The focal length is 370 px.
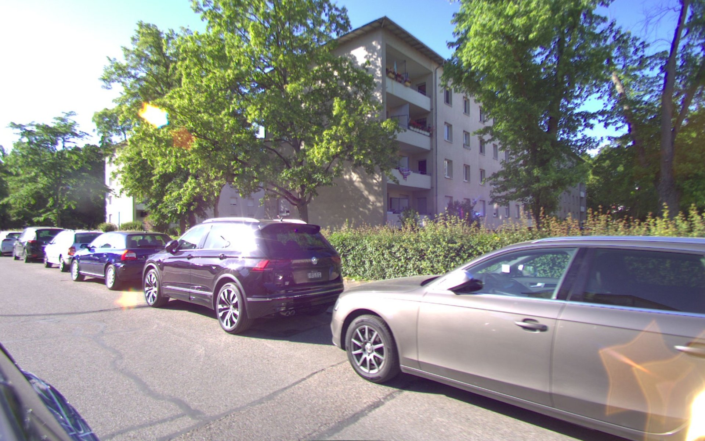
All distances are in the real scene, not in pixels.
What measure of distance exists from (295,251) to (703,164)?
18.5 metres

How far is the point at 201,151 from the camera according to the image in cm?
1851

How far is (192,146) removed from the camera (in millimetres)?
17101

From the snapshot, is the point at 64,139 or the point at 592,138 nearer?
the point at 592,138

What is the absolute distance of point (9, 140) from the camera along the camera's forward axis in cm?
3529

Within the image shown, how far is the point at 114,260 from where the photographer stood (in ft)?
28.5

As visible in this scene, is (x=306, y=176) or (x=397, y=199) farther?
(x=397, y=199)

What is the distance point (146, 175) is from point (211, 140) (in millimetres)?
13186

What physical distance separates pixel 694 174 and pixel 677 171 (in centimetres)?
56

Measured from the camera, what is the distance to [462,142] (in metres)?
30.3

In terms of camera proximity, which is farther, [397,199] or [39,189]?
[39,189]

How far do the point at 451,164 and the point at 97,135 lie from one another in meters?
37.4

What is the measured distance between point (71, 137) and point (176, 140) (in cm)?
3301

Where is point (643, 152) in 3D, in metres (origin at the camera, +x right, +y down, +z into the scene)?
(13.87, -3.02, 17.13)

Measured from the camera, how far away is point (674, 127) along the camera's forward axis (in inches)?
646

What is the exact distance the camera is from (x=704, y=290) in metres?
2.98

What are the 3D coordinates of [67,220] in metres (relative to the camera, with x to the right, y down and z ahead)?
(-44.37, 0.23, 58.07)

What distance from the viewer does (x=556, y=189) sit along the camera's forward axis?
1531cm

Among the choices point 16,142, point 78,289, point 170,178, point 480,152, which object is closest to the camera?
point 78,289

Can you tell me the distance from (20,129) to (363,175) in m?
35.1

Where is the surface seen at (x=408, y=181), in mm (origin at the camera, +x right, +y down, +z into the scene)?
(4025, -2436, 24136)

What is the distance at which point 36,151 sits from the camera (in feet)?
119

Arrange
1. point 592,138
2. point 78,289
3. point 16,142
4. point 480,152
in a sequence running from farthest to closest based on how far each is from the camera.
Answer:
point 16,142, point 480,152, point 592,138, point 78,289
